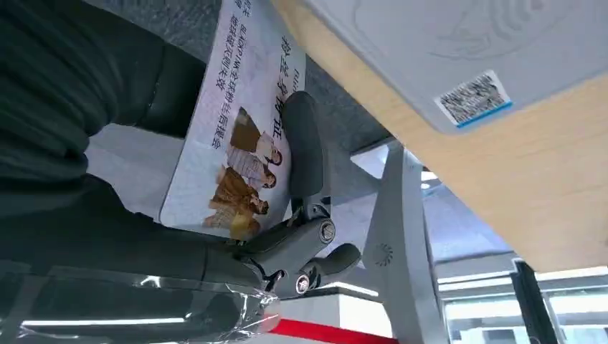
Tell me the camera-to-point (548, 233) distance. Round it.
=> Roughly 13 inches.
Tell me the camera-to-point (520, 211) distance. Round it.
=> Roughly 11 inches.
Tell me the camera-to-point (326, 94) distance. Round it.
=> Roughly 44 inches.
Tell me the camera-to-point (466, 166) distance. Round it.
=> Roughly 8 inches.
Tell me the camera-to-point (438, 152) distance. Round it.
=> Roughly 8 inches.
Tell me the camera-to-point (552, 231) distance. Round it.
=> Roughly 13 inches.
